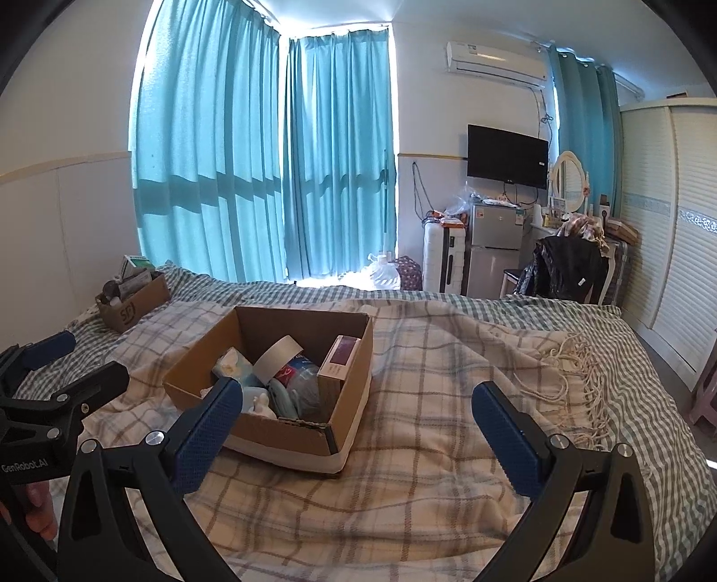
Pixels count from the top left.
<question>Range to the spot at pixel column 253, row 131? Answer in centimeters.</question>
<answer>158 cm</answer>
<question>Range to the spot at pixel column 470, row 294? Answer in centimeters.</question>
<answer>198 cm</answer>
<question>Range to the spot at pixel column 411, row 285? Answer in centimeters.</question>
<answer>207 cm</answer>
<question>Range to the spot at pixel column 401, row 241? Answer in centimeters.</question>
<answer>230 cm</answer>
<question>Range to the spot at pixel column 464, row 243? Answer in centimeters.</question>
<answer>188 cm</answer>
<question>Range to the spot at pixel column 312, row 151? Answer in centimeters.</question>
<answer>209 cm</answer>
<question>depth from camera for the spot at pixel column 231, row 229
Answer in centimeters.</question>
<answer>152 cm</answer>
